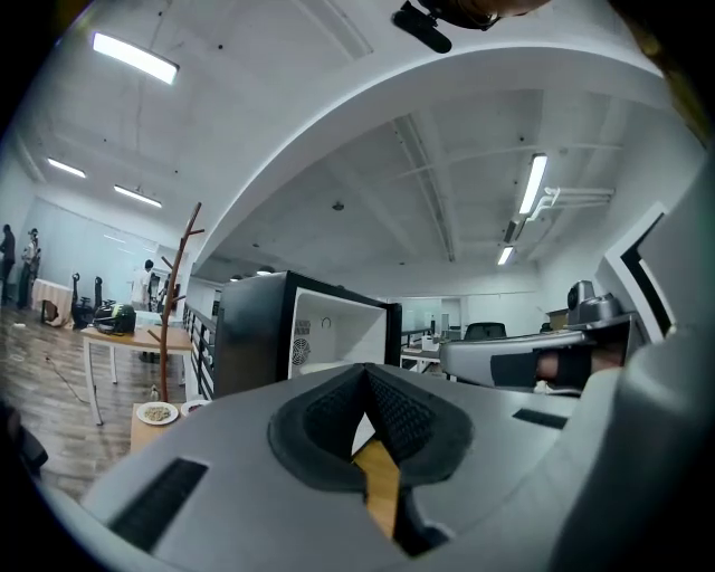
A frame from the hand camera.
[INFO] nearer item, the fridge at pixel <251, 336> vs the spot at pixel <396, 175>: the fridge at pixel <251, 336>
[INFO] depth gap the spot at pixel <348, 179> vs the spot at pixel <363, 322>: 191 centimetres
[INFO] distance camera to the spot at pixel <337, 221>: 354 centimetres
